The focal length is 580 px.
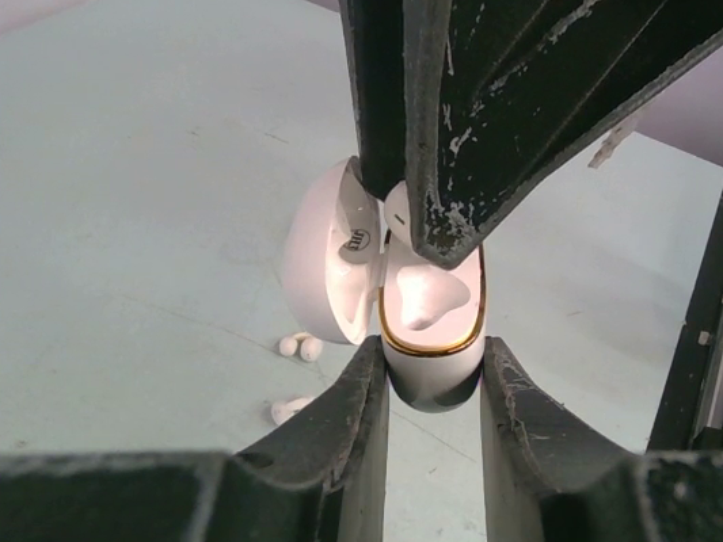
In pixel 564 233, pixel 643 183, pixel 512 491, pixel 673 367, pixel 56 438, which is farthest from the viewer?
pixel 643 183

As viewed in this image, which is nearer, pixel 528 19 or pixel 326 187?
pixel 528 19

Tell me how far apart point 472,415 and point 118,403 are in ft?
0.71

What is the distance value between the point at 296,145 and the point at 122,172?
144 millimetres

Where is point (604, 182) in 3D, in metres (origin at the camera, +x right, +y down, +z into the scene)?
(0.233, -0.086, 0.535)

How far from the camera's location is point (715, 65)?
21.93 inches

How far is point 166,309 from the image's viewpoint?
1.378 feet

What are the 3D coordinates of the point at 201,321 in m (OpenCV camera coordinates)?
(-0.106, 0.035, 0.414)

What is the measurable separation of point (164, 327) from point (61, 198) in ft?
0.52

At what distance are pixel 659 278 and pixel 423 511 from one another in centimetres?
28.0

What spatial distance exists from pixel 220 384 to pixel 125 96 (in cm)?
33.5

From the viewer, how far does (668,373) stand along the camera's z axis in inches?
15.48

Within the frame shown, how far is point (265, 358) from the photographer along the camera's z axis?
1.296 feet

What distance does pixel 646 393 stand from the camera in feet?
1.25

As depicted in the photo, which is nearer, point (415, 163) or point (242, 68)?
point (415, 163)

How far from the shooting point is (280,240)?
467mm

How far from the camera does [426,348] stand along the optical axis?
4.48 inches

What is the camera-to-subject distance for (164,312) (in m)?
0.42

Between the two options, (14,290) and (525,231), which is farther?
(525,231)

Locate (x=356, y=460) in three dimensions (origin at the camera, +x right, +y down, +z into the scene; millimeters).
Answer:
(-1, 25, 77)

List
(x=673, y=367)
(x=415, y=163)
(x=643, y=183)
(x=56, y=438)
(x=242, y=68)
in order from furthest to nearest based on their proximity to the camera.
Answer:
(x=242, y=68)
(x=643, y=183)
(x=673, y=367)
(x=56, y=438)
(x=415, y=163)

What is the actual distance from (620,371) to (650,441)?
52 millimetres

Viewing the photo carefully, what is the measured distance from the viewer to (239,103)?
58.6 cm
